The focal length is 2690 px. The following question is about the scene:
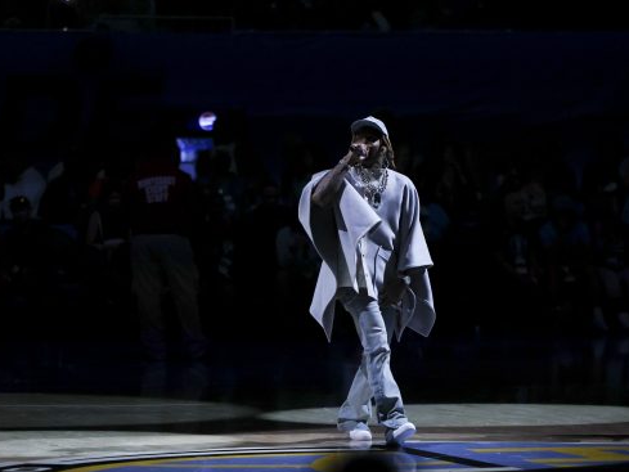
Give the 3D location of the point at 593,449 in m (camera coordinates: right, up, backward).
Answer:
(1.47, -1.13, -14.19)

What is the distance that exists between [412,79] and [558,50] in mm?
1865

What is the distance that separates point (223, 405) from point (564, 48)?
15.4m

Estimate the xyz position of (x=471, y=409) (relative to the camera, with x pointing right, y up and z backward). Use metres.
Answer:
(1.08, -1.20, -18.53)

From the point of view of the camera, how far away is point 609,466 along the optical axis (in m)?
12.9

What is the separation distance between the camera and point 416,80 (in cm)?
3360

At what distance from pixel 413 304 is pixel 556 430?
56.5 inches

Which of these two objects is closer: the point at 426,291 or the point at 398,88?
the point at 426,291

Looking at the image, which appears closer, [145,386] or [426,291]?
[426,291]

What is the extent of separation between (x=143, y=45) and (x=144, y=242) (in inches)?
325

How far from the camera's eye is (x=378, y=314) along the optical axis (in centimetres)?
1475

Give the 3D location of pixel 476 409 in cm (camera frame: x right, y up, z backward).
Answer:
(112, -120, -1852)

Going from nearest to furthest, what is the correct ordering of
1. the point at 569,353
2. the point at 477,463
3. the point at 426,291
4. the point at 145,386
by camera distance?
the point at 477,463 < the point at 426,291 < the point at 145,386 < the point at 569,353

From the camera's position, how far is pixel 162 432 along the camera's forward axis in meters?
16.1

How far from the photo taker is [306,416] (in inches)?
709

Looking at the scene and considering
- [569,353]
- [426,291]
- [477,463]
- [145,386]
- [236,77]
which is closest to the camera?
[477,463]

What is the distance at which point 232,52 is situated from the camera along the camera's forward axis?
110ft

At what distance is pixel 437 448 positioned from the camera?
14.2 metres

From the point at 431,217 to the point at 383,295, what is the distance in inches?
661

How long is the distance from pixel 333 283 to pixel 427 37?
19.3m

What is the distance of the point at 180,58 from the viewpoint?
3334 cm

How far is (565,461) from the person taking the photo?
13.3m

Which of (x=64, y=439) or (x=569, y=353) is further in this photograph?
(x=569, y=353)
